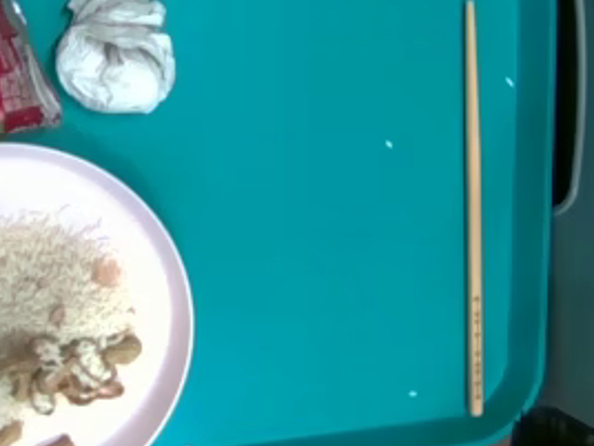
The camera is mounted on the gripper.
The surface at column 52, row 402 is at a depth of 35.0 cm.
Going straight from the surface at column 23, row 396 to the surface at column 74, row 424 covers 3.6 cm.
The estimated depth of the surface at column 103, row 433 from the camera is 36.9 cm.
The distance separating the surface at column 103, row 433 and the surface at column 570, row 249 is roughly 27.8 cm.
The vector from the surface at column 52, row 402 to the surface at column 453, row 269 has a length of 23.8 cm.
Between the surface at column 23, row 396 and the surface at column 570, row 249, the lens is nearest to the surface at column 23, row 396.
